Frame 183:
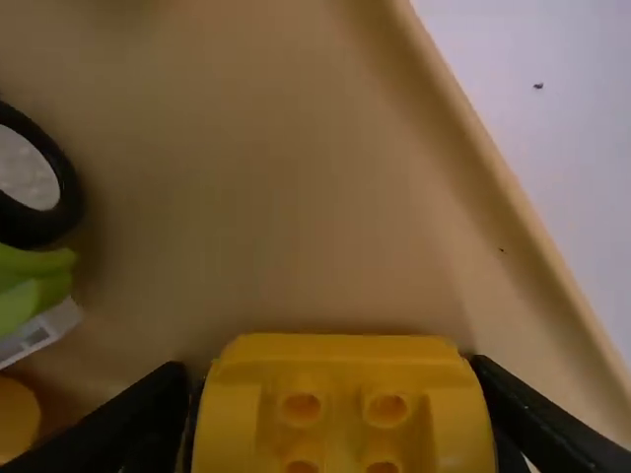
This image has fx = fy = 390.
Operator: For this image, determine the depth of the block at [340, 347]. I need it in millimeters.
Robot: It's roughly 81 millimeters from the lens.
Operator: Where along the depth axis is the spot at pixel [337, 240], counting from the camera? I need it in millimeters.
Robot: About 87 millimeters from the camera.
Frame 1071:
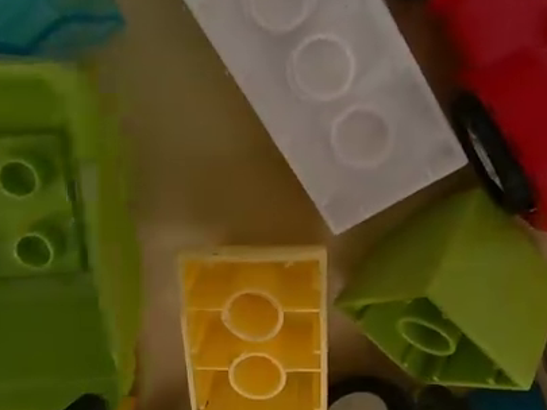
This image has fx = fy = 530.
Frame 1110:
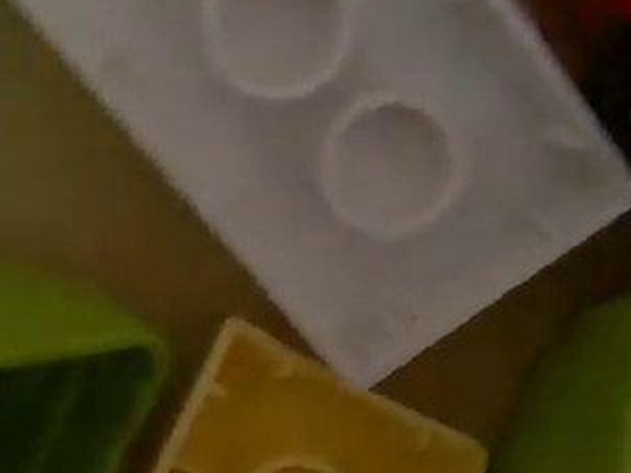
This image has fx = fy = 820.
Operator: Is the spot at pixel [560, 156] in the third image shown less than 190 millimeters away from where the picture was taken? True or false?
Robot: True
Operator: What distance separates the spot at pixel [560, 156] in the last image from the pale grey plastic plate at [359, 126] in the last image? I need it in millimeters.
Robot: Roughly 18 millimeters in a straight line.
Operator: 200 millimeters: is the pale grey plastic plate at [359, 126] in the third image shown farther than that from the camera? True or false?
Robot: False
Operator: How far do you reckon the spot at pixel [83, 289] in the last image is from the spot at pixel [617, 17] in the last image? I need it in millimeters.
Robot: That's roughly 59 millimeters.
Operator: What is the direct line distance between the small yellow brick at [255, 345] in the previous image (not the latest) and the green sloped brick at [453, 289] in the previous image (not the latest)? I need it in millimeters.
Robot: ~46 millimeters
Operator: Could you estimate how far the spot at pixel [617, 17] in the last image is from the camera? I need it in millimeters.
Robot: Looks like 74 millimeters.
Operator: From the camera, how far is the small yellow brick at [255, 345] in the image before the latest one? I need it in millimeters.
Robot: Its depth is about 121 millimeters.
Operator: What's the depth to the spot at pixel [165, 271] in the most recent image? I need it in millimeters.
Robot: Estimated at 95 millimeters.
